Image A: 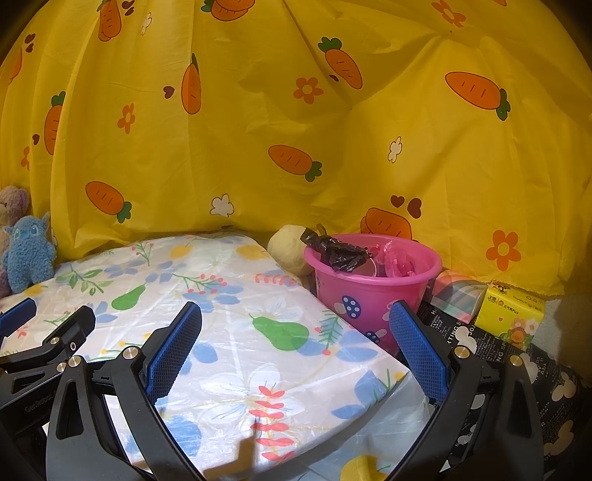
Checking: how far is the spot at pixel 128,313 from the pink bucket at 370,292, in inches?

15.0 in.

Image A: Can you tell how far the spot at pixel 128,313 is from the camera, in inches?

11.5 in.

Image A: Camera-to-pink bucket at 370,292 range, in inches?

11.4 in.

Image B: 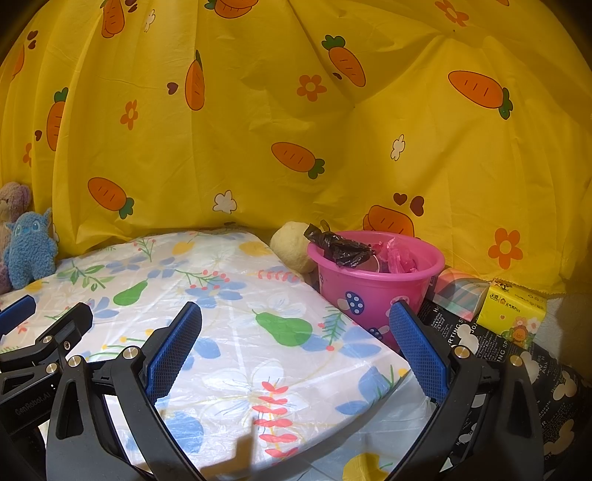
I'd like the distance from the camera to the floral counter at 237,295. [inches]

14.5 in.

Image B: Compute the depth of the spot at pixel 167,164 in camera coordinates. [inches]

18.2 in.

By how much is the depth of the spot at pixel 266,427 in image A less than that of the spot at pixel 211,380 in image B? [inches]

1.7 in.

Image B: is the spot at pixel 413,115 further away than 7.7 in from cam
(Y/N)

Y.

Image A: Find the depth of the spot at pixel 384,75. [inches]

17.3 in.

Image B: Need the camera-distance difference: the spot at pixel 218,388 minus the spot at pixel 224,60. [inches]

-10.6 in.

